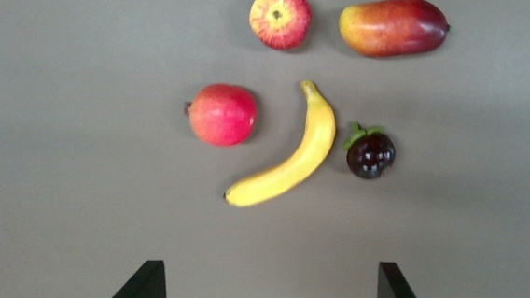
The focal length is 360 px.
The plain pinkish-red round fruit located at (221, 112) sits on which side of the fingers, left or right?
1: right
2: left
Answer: 2
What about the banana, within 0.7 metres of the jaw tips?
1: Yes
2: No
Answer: 1
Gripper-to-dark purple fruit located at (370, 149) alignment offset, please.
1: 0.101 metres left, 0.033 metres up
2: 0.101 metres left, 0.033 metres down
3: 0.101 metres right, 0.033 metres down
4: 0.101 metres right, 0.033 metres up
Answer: 4
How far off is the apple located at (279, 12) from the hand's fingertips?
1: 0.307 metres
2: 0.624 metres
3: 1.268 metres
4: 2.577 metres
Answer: 1
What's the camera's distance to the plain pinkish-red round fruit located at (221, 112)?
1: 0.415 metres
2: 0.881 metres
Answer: 1
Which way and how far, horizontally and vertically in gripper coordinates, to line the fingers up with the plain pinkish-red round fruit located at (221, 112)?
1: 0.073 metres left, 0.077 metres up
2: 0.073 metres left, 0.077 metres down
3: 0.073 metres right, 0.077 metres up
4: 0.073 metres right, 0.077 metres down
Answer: 1
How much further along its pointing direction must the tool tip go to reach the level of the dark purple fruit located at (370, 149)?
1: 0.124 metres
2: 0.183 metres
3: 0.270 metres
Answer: 3
